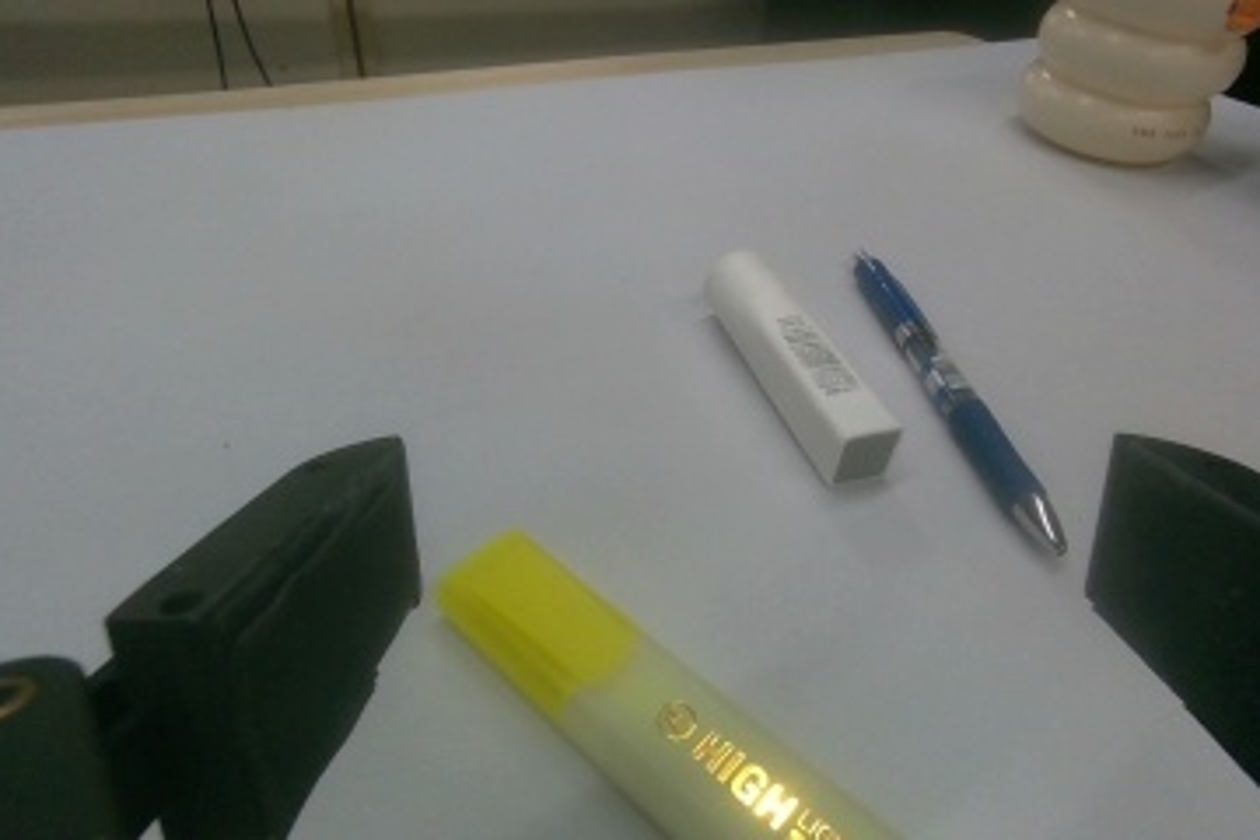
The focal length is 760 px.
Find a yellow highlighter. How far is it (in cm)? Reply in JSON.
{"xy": [638, 698], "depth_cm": 13.9}
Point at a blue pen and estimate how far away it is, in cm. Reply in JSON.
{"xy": [953, 397], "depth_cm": 22.6}
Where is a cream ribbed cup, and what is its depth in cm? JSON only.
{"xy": [1139, 82], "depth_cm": 38.4}
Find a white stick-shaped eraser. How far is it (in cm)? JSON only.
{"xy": [803, 362], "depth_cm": 21.4}
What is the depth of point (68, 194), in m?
0.286
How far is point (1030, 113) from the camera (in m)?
0.430
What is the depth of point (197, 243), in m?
0.269
